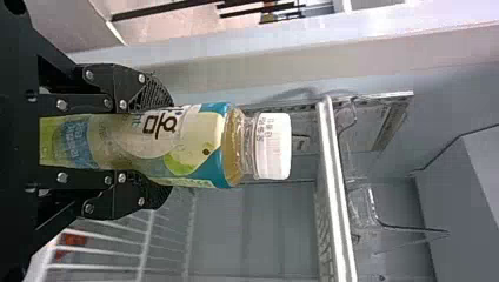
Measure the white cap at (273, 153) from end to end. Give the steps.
Actual size ~ 3.7 cm
Edges: (273, 113), (273, 179)
Apparent size = 179 - 113 = 66 px
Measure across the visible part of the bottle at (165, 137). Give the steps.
Actual size ~ 4.4 cm
Edges: (165, 108), (165, 185)
Apparent size = 185 - 108 = 77 px
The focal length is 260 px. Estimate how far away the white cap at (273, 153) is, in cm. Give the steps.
Depth = focal length * actual size / apparent size = 260 * 3.7 / 66 = 14.6 cm
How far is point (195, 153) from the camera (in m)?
0.131
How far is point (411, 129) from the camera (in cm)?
35.0
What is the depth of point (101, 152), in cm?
14.9
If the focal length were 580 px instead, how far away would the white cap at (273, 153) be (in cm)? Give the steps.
Depth = focal length * actual size / apparent size = 580 * 3.7 / 66 = 32.5 cm
